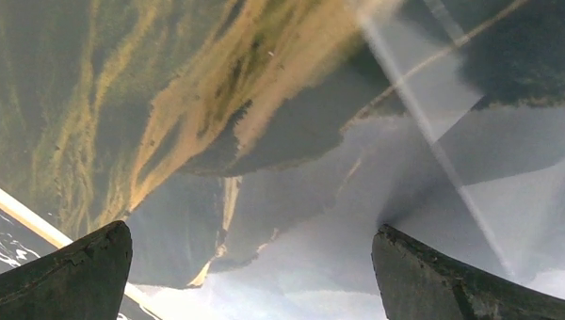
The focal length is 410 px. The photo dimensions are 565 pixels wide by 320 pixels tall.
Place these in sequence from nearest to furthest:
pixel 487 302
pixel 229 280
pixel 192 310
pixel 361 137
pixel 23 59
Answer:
pixel 487 302 < pixel 361 137 < pixel 23 59 < pixel 229 280 < pixel 192 310

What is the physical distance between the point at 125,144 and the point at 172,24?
63 mm

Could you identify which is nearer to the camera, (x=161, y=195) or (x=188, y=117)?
(x=188, y=117)

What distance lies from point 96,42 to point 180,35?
1.29 inches

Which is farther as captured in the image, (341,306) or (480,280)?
(341,306)

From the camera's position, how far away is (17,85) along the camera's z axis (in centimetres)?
15.8

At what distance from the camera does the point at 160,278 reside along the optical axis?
237 millimetres

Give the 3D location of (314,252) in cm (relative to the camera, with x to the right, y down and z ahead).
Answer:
(1.3, 3.9, 17.2)

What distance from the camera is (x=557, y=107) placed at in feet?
0.34

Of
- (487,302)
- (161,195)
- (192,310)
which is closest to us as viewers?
(487,302)

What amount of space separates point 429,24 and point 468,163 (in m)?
0.04

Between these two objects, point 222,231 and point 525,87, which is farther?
point 222,231

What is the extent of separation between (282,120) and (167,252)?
12.0cm

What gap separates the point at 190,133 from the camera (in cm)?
14.7

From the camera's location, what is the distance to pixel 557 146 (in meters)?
0.11

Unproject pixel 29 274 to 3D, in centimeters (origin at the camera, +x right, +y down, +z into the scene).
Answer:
(-5.8, 2.6, 8.8)

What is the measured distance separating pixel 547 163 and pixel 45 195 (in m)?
0.22

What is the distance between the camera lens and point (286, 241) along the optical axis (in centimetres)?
17.2

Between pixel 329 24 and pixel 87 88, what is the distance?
0.309 feet

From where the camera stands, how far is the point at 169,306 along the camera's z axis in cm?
26.1

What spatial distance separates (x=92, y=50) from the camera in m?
0.13

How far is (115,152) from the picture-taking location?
168 millimetres

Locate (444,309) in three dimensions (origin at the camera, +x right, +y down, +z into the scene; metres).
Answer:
(0.037, 0.034, 0.093)
